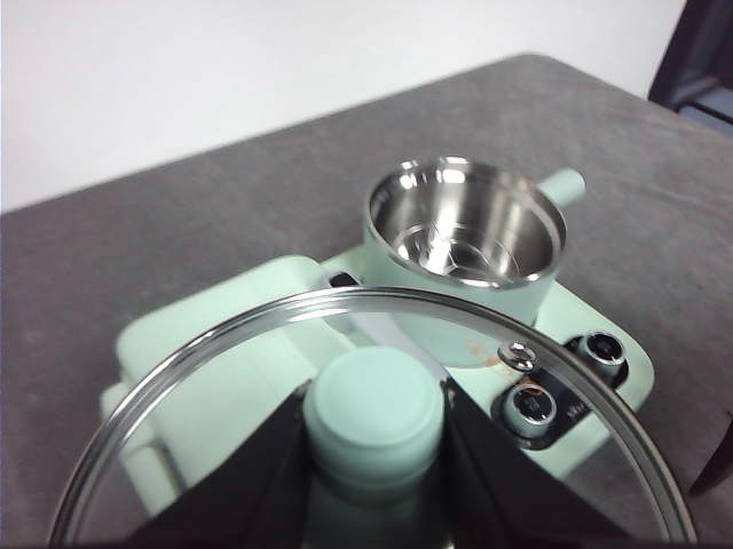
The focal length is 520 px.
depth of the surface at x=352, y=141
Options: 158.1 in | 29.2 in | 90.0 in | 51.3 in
29.2 in
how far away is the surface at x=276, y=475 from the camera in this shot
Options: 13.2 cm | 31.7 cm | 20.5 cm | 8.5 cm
8.5 cm
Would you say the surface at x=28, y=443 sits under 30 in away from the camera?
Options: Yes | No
Yes
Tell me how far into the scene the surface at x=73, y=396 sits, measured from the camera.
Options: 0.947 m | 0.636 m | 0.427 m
0.427 m
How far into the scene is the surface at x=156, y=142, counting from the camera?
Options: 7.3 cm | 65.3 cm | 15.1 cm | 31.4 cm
65.3 cm
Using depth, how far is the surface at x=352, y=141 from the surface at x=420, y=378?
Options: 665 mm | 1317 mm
665 mm
